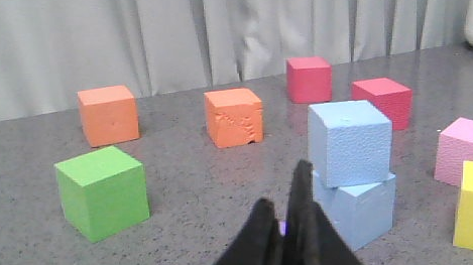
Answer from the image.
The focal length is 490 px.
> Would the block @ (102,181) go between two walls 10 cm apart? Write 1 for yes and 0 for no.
1
